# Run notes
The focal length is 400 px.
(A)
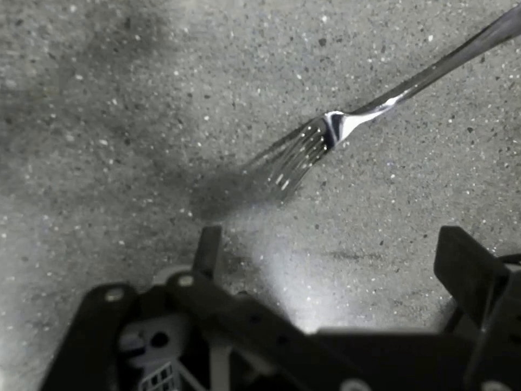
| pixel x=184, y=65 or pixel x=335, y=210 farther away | pixel x=335, y=210 |
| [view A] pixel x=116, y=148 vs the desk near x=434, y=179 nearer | pixel x=116, y=148 |
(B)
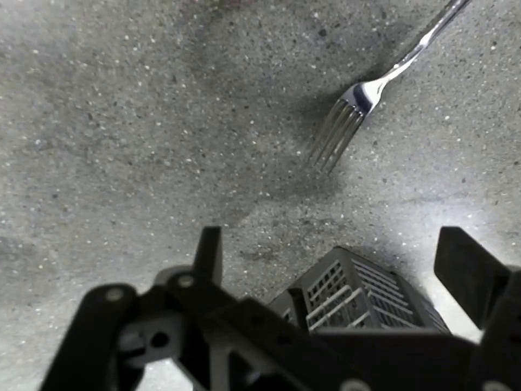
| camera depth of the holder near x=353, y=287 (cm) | 29 |
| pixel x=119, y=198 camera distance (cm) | 29 |
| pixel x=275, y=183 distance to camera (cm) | 30 |
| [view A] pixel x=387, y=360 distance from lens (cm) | 9 |
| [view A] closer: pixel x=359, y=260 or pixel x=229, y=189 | pixel x=229, y=189 |
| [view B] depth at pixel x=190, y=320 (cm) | 10 |
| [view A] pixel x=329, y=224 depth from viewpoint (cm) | 28 |
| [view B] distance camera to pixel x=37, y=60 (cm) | 23 |
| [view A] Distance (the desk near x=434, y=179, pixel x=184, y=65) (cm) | 19 |
